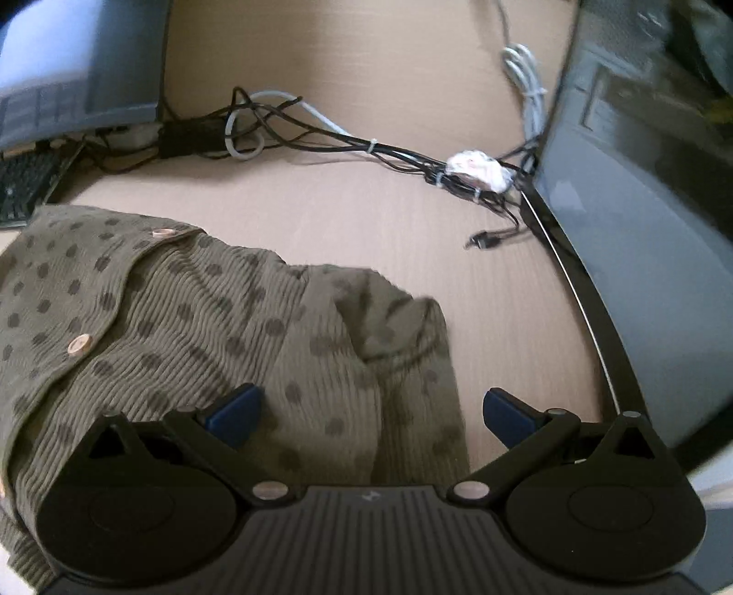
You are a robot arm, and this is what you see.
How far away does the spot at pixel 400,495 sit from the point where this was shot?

2.1 in from the camera.

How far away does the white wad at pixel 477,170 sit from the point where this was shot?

13.6 in from the camera.

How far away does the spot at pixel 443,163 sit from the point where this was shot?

15.3 in from the camera.

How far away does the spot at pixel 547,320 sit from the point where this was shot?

9.2 in from the camera.

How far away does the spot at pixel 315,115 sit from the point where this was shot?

14.5 in from the camera.

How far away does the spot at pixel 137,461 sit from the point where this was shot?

2.1 in from the camera.

